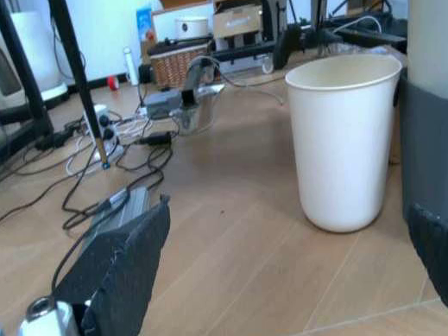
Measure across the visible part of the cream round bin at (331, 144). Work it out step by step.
Physical size: about 18.5 cm
Opposite edges: (295, 149), (390, 138)
Size in pixels = sqrt((390 - 295)^2 + (149 - 138)^2) = 96 px
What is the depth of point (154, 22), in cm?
209.0
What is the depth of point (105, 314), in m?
0.074
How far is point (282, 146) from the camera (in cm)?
100.3
